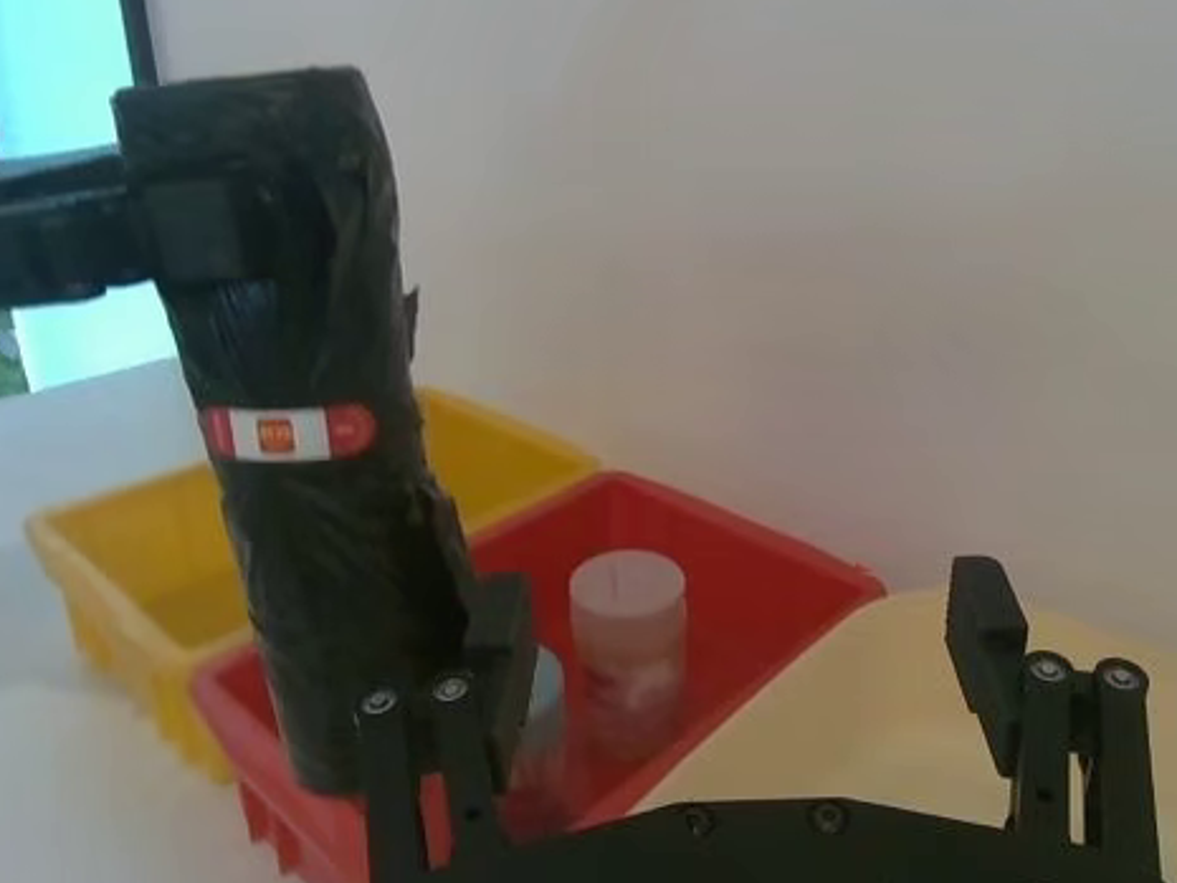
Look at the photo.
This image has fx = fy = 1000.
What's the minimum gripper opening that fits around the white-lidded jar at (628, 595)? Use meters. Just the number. 0.045
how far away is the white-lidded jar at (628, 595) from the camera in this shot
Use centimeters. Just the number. 42.0
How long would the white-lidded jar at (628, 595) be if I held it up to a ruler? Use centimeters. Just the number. 8.9
